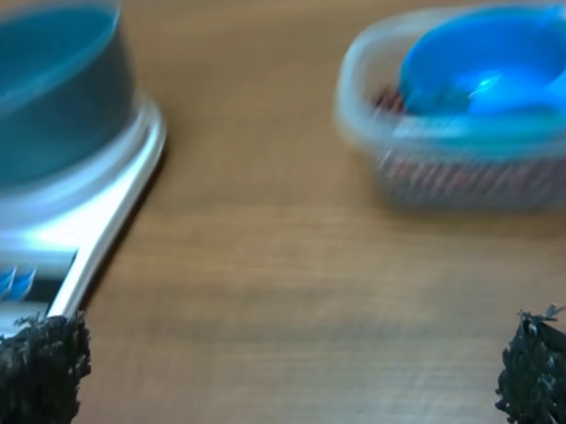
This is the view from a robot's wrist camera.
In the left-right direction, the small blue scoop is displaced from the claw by 11.7cm to the right.
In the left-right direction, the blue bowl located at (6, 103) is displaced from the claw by 15.5cm to the left.
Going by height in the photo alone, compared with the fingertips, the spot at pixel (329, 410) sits lower.
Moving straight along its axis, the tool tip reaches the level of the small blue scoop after 20.1cm.
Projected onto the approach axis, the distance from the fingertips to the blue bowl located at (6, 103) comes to 14.8cm.
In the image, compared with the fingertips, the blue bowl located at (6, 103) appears higher.
